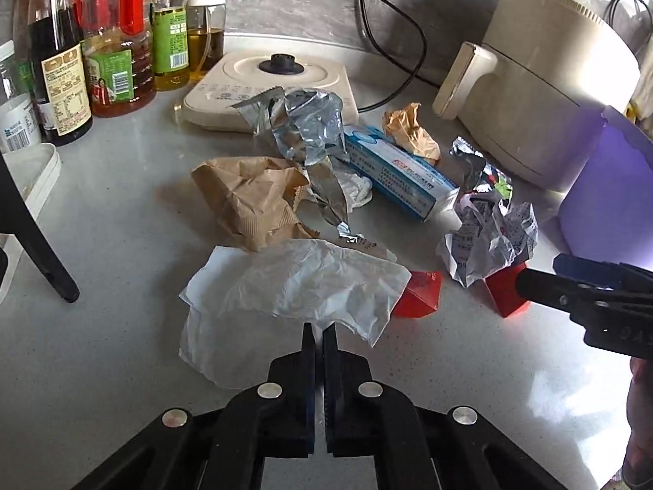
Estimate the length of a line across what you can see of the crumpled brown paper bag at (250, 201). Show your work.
Physical size ≈ 5.7 cm
Endpoints: (209, 208), (300, 194)
Size in pixels = √((300 − 209)² + (208 − 194)²) = 92 px
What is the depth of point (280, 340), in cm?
12.6
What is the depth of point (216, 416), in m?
0.072
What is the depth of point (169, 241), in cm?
17.9
